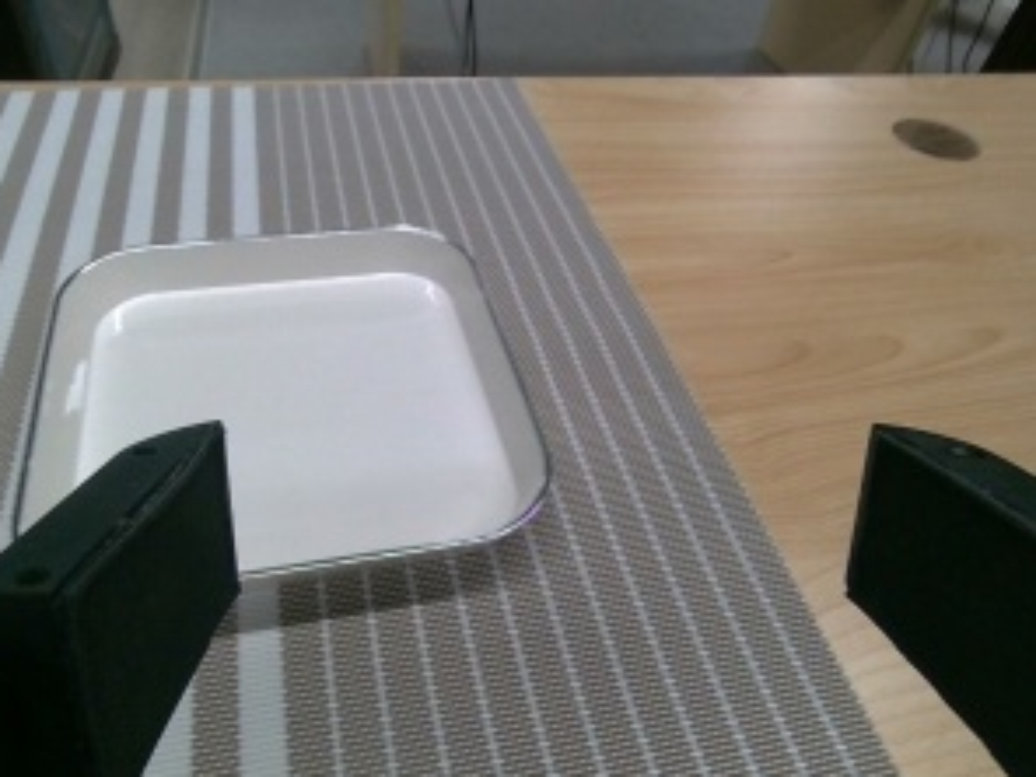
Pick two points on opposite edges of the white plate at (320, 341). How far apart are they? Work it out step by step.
Physical size ≈ 15.0 cm
Edge pixels: (32, 423), (521, 388)
Apparent size = √((521 − 32)² + (423 − 388)²) = 490 px
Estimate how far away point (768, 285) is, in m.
0.330
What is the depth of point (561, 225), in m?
0.349
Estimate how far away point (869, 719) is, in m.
0.203
